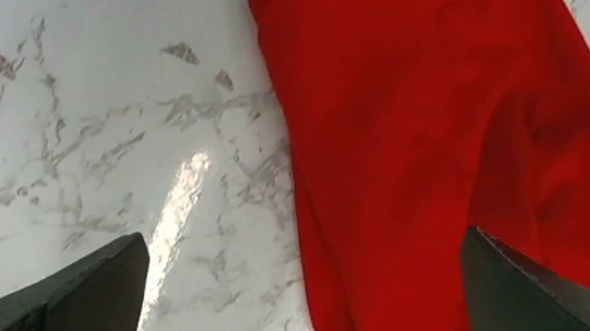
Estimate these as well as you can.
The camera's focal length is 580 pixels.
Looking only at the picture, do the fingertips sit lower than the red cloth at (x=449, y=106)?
yes

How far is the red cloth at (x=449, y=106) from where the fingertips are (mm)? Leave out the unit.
137

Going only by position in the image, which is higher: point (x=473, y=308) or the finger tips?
the finger tips

